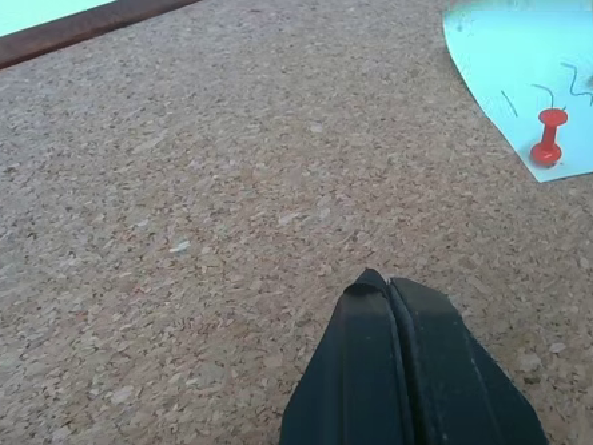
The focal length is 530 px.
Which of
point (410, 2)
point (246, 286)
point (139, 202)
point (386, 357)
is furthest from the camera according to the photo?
point (410, 2)

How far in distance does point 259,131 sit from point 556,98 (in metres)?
0.089

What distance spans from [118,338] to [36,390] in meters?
0.016

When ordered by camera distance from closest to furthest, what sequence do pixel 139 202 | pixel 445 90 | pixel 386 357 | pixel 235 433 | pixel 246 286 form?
pixel 386 357 → pixel 235 433 → pixel 246 286 → pixel 139 202 → pixel 445 90

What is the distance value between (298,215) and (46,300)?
0.057 m

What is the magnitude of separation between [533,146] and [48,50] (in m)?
0.160

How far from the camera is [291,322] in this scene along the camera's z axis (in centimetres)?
10.5

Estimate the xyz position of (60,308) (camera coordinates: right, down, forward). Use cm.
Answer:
(-4.8, 1.8, 11.1)

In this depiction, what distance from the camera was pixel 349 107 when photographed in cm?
15.7

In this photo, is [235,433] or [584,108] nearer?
[235,433]

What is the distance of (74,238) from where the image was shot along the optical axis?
0.125 m

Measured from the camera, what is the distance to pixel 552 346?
9.7cm

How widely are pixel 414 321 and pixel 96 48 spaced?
15.8cm

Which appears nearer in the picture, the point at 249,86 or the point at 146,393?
the point at 146,393

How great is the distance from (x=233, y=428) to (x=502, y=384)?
1.84 inches

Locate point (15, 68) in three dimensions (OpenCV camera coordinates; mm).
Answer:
(-91, -50, 180)

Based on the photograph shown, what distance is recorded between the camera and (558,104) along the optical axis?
0.152 metres

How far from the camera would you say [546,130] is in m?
0.128

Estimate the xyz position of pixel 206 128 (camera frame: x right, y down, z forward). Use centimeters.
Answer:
(-2.5, -2.6, 15.2)

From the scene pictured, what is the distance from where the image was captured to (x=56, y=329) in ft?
0.352

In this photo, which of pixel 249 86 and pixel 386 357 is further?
pixel 249 86

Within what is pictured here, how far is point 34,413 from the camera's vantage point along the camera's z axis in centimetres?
9.5

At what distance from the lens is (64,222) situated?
0.422ft
